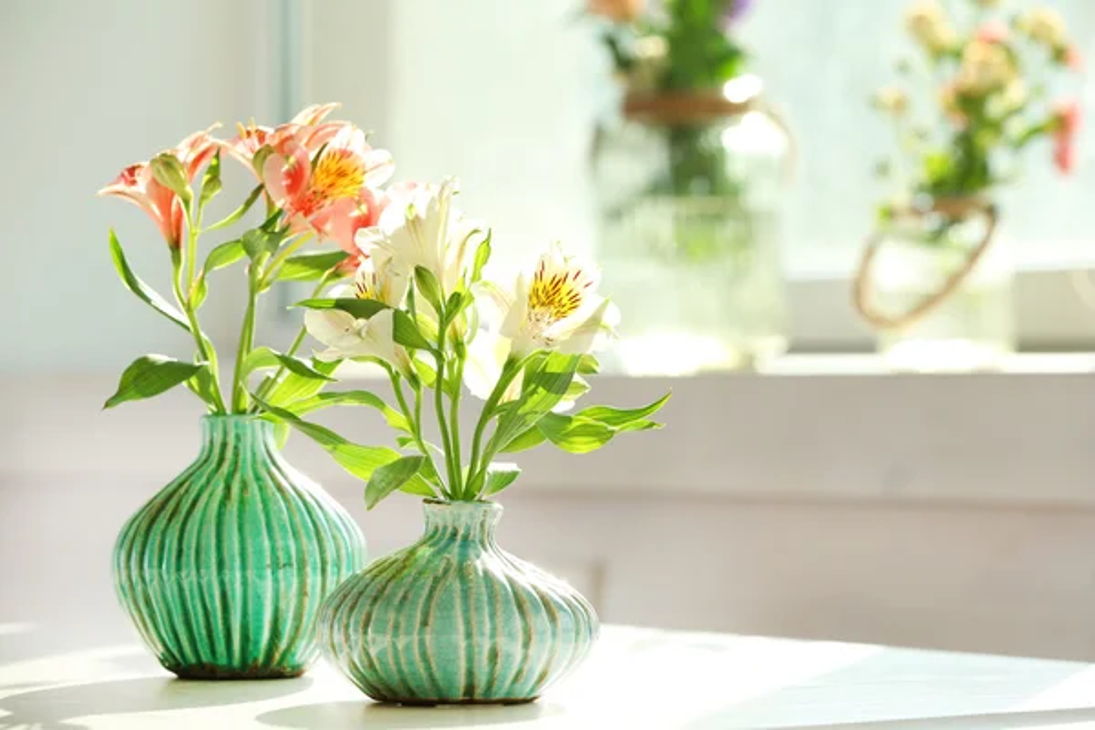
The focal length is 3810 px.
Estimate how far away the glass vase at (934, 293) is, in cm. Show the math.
Opposite edges: (934, 200), (934, 371)
Physical size ≈ 11.3 cm
Size in pixels = 371 - 200 = 171 px
Depth = focal length · physical size / size in pixels = 3810 · 11.3 / 171 = 251.8 cm
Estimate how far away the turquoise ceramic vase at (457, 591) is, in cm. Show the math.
Opposite edges: (319, 619), (598, 619)
Physical size ≈ 12.9 cm
Size in pixels = 598 - 319 = 279 px
Depth = focal length · physical size / size in pixels = 3810 · 12.9 / 279 = 176.2 cm
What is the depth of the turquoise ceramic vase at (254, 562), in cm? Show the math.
Opposite edges: (304, 475), (162, 666)
Physical size ≈ 11.6 cm
Size in pixels = √((304 - 162)² + (666 - 475)²) = 238 px
Depth = focal length · physical size / size in pixels = 3810 · 11.6 / 238 = 185.7 cm
